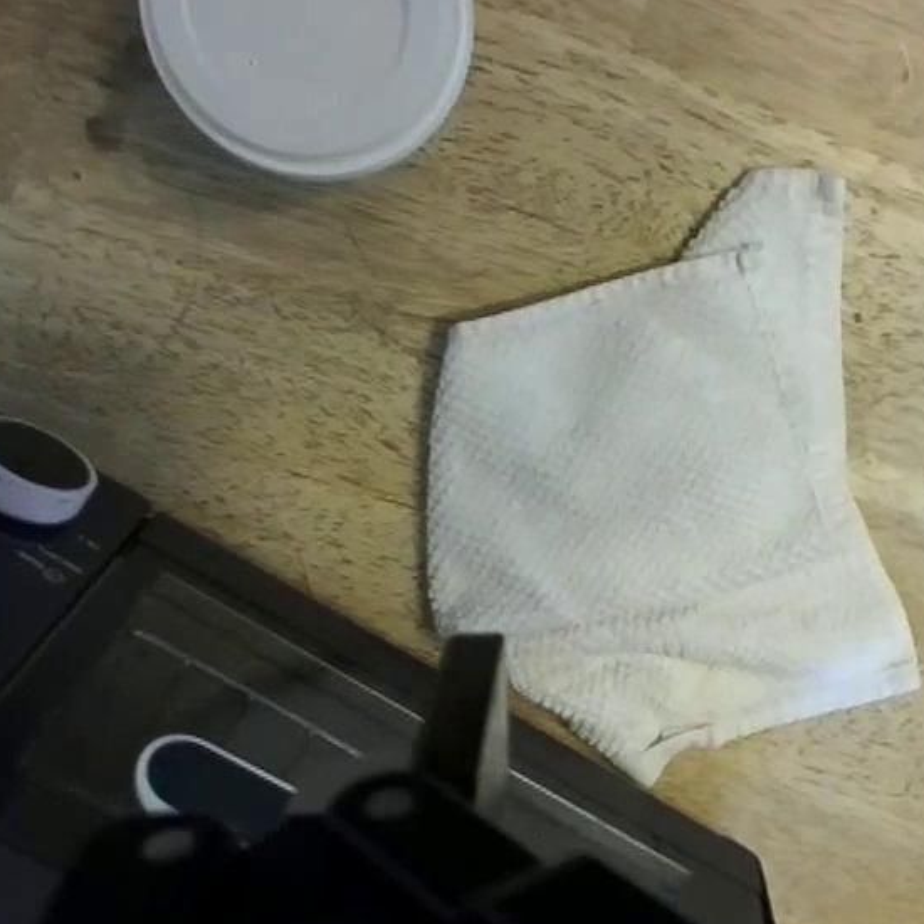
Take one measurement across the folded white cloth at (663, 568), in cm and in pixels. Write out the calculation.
Physical size ≈ 20.4 cm
Edges: (619, 278), (691, 750)
Size in the image = √((691 − 619)² + (750 − 278)²) = 477 px
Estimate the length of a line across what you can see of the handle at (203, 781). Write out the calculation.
Physical size ≈ 3.9 cm
Edges: (134, 766), (290, 801)
Size in the image = √((290 − 134)² + (801 − 766)²) = 160 px
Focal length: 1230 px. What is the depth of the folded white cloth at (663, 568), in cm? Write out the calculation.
Distance = focal length × physical size / size in the image = 1230 × 20.4 / 477 = 52.6 cm
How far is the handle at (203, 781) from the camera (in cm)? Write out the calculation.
Distance = focal length × physical size / size in the image = 1230 × 3.9 / 160 = 30.0 cm
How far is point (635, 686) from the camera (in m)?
0.52
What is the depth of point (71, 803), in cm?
32.9
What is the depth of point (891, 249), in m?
0.49
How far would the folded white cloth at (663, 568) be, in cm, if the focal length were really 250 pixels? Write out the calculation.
Distance = focal length × physical size / size in the image = 250 × 20.4 / 477 = 10.7 cm
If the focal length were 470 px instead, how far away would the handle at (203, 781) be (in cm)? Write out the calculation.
Distance = focal length × physical size / size in the image = 470 × 3.9 / 160 = 11.5 cm
